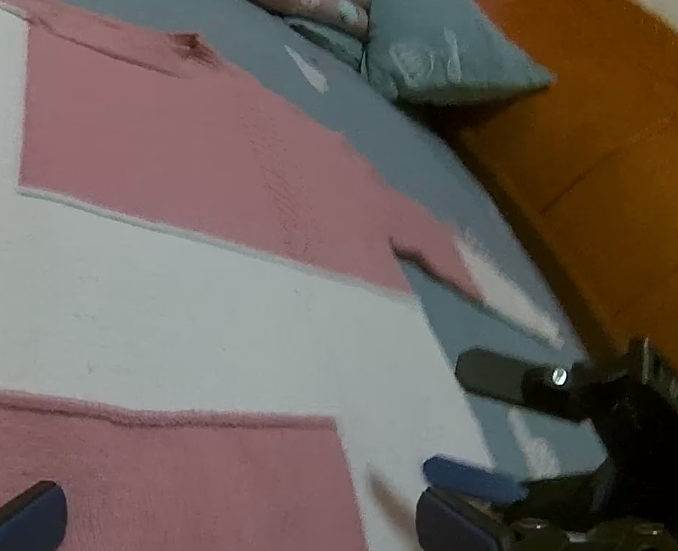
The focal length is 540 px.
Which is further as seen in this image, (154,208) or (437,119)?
(437,119)

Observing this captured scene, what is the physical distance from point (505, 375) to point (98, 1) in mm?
467

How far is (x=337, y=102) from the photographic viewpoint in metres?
0.74

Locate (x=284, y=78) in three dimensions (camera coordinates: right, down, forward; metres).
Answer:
(-0.059, -0.245, 0.635)

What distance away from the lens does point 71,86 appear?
282 millimetres

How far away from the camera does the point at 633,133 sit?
3.243 ft

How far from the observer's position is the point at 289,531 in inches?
7.12

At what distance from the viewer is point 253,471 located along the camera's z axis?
0.615 feet

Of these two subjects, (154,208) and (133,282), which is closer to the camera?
(133,282)

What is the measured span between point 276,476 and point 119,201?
0.14 m

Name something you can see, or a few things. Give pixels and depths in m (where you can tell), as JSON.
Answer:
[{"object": "blue bed", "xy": [191, 27]}, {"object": "blue pillow", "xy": [435, 48], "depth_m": 1.060}]

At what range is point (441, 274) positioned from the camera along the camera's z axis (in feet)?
1.65

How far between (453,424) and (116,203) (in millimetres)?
234

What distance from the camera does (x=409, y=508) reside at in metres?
0.24

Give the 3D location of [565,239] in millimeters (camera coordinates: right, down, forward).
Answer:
(448, -84, 1000)

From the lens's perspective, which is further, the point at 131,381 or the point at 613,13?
the point at 613,13

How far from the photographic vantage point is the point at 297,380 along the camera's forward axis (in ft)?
0.80

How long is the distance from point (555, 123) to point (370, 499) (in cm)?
107.2
